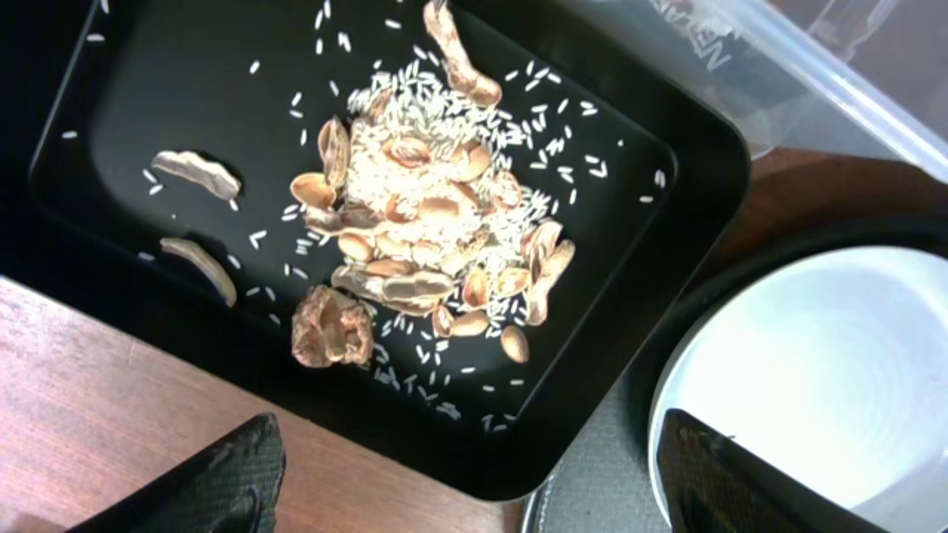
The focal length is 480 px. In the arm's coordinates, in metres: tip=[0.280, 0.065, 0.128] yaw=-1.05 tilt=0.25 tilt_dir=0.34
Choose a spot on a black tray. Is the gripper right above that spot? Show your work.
Black tray: pixel (159, 91)
Where the gripper would land: (460, 280)
Offset right in the picture ≈ -0.127 m
Offset up in the picture ≈ 0.081 m
Picture right, in the arm's axes = (cos(yaw), sin(yaw)) = (cos(-1.05), sin(-1.05)) = (0.498, -0.867)
Picture up, in the arm's axes = (-sin(yaw), cos(yaw)) = (0.867, 0.498)
Move = offset right × picture right + offset up × picture up = -0.127 × (0.498, -0.867) + 0.081 × (0.867, 0.498) = (0.007, 0.150) m
Target = tip + move = (0.280, 0.065) + (0.007, 0.150) = (0.287, 0.215) m
Length of the move = √(0.007² + 0.150²) = 0.150 m
Lined up (within 0.02 m)? 0.150 ≥ 0.02, so no
